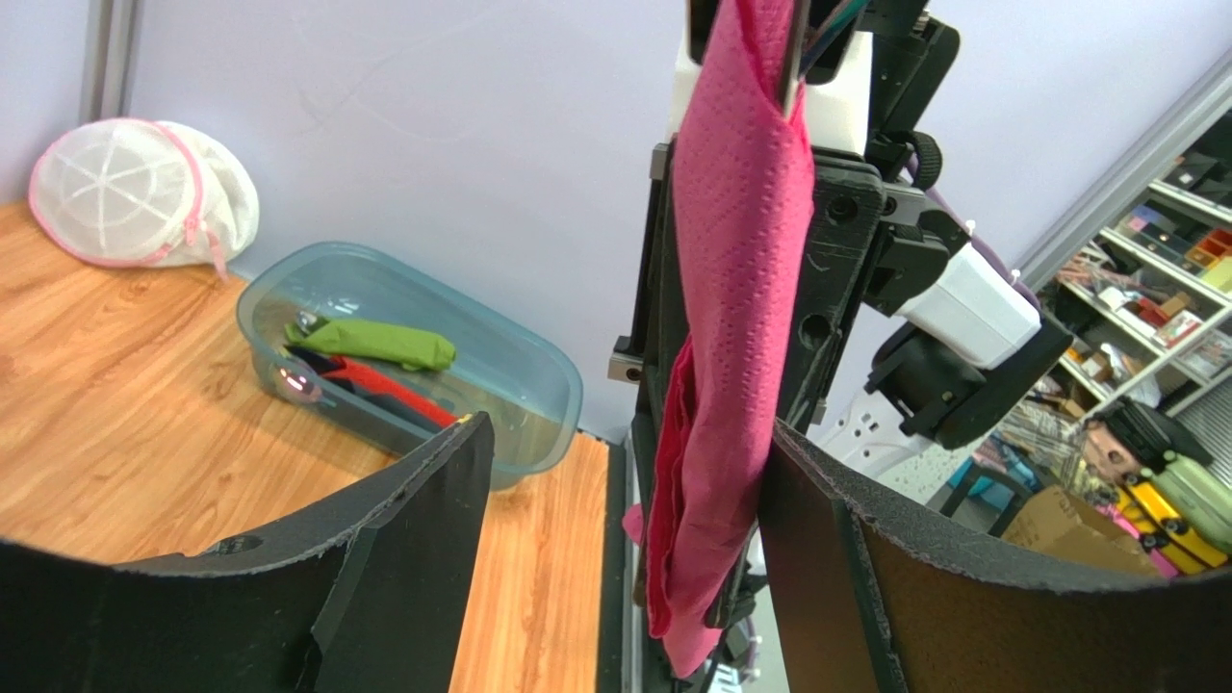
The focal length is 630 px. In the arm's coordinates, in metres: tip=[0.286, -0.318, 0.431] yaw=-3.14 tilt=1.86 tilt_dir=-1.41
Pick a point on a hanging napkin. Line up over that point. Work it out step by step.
Hanging napkin: pixel (731, 290)
Where the gripper would land: below the image
Offset right in the image ≈ -0.003 m
Offset up in the image ≈ -0.017 m (measured in the arm's xy plane; from this camera angle, the point appears above the landing spot)
Image right, in the arm's axes = (cos(yaw), sin(yaw)) = (cos(-3.14), sin(-3.14)) = (-1.000, -0.002)
Image up, in the arm's axes = (-sin(yaw), cos(yaw)) = (0.002, -1.000)
Move = offset right × image right + offset up × image up = -0.003 × (-1.000, -0.002) + (-0.017) × (0.002, -1.000) = (0.003, 0.017) m
Target = tip + move = (0.286, -0.318) + (0.003, 0.017) = (0.289, -0.301) m
Length of the move = √(0.003² + 0.017²) = 0.017 m
Lined up before moving (within 0.02 m)? 0.017 < 0.02, so yes
